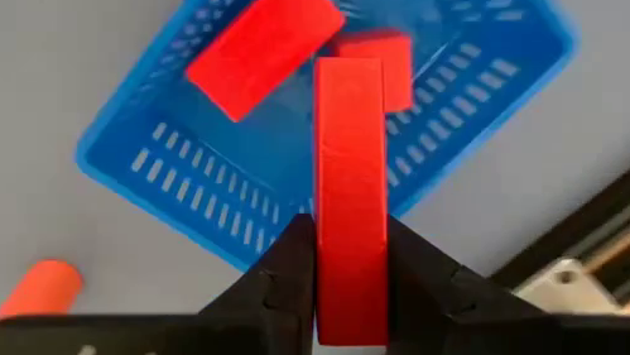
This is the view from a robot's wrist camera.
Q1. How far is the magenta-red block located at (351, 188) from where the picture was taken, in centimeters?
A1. Looks like 8.5 cm.

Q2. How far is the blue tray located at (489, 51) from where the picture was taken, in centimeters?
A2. Looks like 16.5 cm.

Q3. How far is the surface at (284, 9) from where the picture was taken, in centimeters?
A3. Looks like 14.4 cm.

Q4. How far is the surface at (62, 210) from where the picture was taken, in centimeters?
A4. Looks like 20.8 cm.

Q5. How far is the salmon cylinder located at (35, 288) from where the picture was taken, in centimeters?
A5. Looks like 20.9 cm.

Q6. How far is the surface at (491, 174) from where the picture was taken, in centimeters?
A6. Looks like 23.3 cm.

